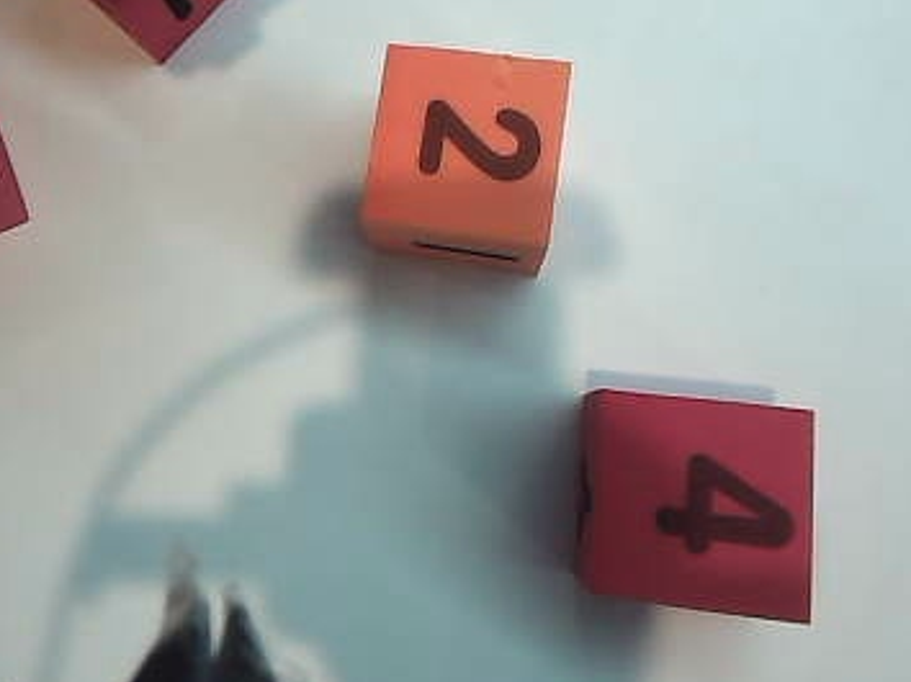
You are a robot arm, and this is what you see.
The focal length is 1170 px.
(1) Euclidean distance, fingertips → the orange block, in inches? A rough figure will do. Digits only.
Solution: 9
